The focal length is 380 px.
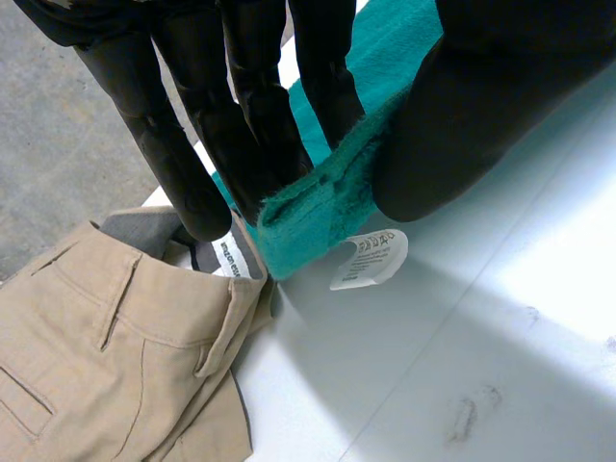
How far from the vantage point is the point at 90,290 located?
0.719ft

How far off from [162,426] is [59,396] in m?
0.067

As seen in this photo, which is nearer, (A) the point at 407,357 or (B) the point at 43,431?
(A) the point at 407,357

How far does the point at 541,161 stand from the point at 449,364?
0.340 ft

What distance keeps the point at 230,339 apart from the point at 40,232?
489mm

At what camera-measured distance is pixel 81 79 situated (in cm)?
51.3

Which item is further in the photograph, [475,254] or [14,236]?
[14,236]

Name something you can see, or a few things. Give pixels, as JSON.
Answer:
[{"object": "small white care label", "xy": [371, 258]}]

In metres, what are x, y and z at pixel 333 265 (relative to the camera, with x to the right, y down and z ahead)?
(0.014, 0.018, 0.219)

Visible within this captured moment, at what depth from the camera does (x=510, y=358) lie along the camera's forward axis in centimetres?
13.5

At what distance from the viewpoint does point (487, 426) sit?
0.126m

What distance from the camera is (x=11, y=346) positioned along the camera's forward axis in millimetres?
234

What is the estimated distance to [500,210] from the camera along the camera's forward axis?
172mm

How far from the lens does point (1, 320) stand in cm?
25.3

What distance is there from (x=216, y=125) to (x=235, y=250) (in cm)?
14.0

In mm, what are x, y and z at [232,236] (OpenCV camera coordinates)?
(-53, 1, 262)

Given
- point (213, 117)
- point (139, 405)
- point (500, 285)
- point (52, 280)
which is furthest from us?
point (52, 280)

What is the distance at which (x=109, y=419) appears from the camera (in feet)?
0.624
